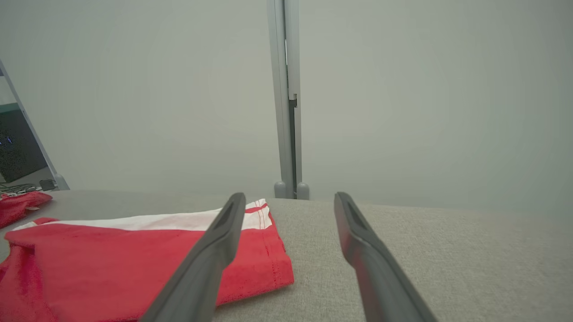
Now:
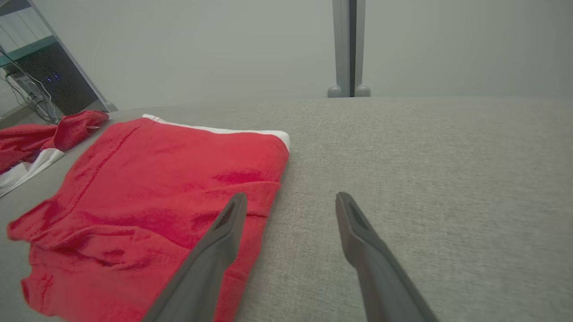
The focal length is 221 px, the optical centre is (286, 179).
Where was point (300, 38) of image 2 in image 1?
[251, 143]
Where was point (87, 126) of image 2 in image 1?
[27, 207]
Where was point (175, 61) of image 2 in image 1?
[137, 147]
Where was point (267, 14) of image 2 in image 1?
[225, 123]
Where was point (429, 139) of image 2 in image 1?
[325, 244]
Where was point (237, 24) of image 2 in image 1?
[199, 127]
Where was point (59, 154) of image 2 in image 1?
out of view
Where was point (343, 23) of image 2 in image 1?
[285, 136]
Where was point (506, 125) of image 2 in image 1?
[383, 234]
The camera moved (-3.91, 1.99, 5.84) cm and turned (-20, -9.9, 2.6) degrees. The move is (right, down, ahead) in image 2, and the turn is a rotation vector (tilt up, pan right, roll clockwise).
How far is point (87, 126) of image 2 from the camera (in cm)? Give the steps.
Same point in image 1: (27, 207)
Lens distortion: too large to triangulate
Depth ≈ 36.4 cm
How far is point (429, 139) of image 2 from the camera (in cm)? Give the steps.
Same point in image 1: (325, 244)
Lens distortion: small
With the camera's turn undone = (325, 244) rotated by (20, 9.9, -2.6) degrees = (365, 163)
Disparity in x = 365 - 429 = -64 px
Pixels from centre = 365 - 286 = 79 px
Depth = (focal length × move right - pixels from centre × move ahead) / disparity = (221 × (-3.91) - 79 × 5.84) / (-64) = (-864.11 - 461.36) / (-64) = -1325.47 / (-64) = 20.7 cm
